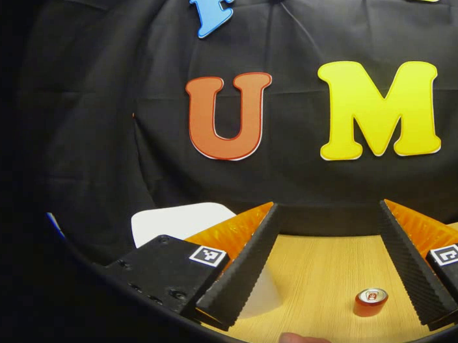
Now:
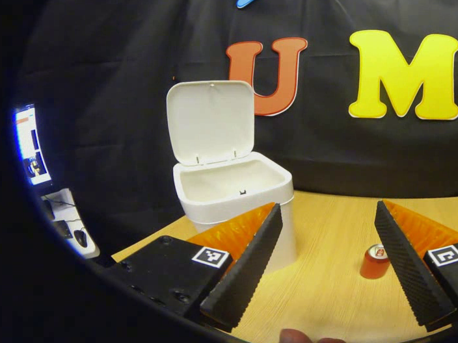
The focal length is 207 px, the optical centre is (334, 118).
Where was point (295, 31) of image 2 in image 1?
[258, 64]
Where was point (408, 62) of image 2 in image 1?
[383, 95]
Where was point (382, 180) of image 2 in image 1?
[364, 221]
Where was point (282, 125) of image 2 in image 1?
[248, 170]
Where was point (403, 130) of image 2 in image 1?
[382, 169]
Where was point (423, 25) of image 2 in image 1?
[397, 51]
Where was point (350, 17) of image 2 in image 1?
[318, 46]
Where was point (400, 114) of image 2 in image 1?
[377, 153]
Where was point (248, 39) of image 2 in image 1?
[208, 74]
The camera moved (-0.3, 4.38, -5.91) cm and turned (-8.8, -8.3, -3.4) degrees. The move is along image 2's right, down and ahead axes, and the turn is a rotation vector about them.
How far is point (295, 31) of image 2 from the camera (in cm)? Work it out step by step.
Same point in image 1: (258, 64)
Lens distortion: too large to triangulate
Depth by eye ≈ 63.3 cm
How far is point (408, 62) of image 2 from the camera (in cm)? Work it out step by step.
Same point in image 1: (383, 95)
Lens distortion: too large to triangulate
Depth by eye ≈ 56.5 cm
